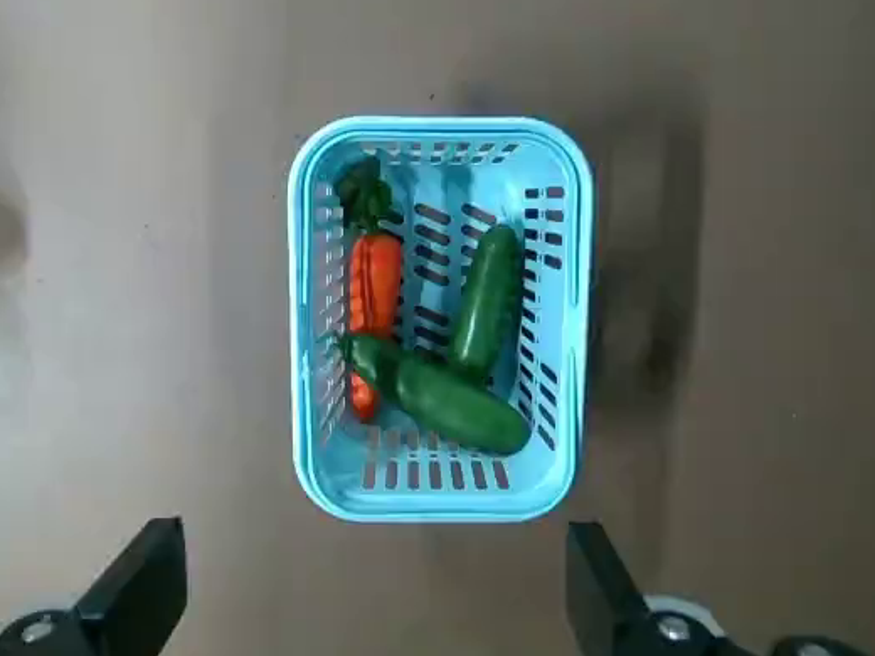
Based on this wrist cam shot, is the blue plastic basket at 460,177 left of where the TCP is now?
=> no
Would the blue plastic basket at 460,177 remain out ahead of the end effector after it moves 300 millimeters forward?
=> yes
